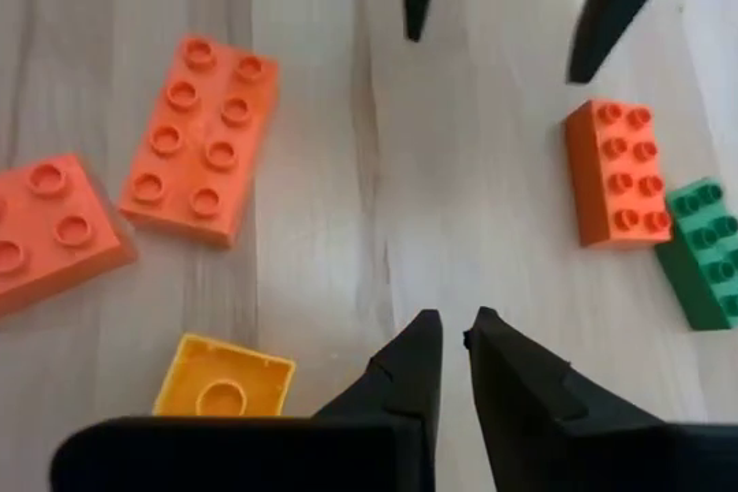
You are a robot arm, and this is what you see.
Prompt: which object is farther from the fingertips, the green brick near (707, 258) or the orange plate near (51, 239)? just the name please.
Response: green brick

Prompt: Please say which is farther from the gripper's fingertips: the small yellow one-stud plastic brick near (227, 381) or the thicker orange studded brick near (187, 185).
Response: thicker orange studded brick

